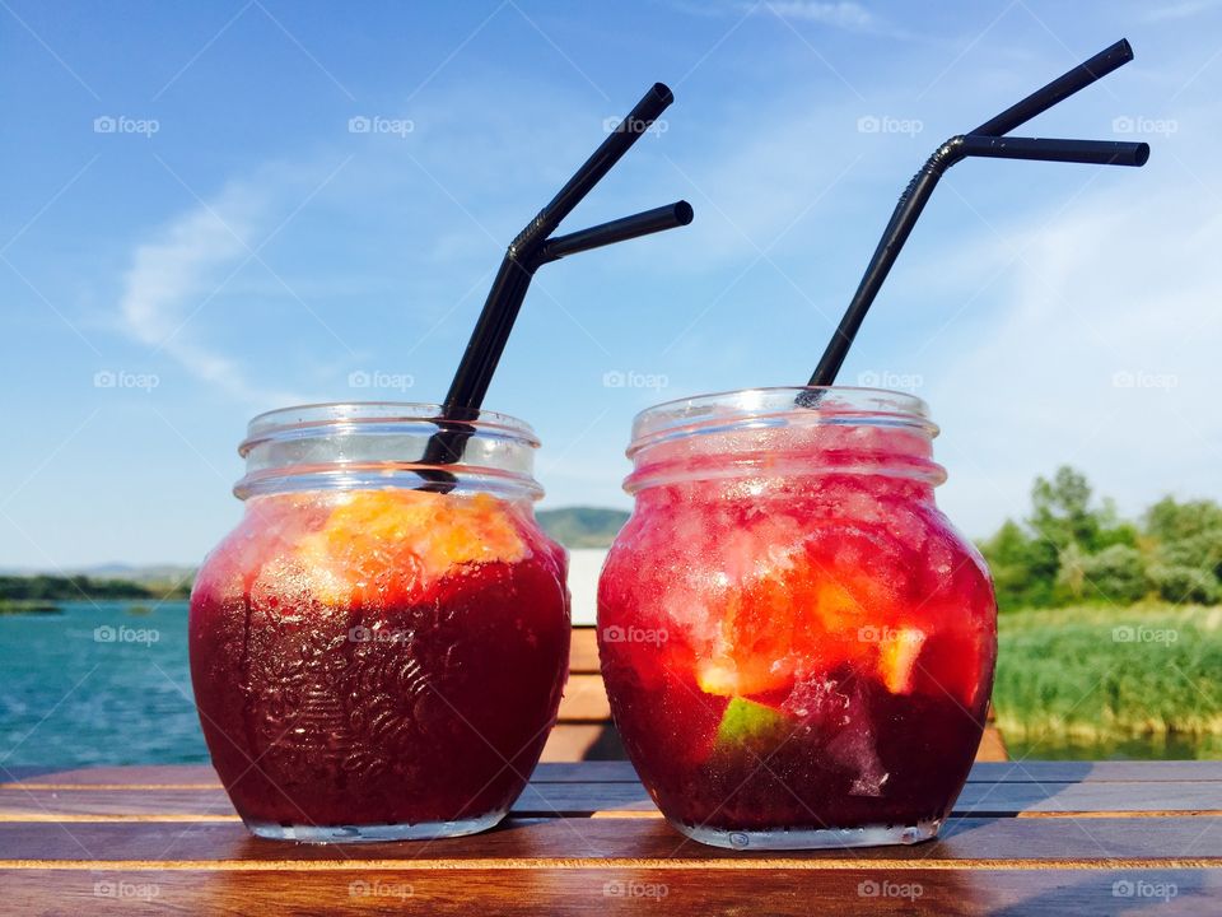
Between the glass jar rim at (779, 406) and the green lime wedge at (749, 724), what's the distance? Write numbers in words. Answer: Eighty-one millimetres
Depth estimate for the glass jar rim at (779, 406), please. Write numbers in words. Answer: Four hundred twenty-five millimetres
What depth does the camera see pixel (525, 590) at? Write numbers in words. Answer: Four hundred forty-five millimetres
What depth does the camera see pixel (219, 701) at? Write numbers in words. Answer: Four hundred thirty-six millimetres
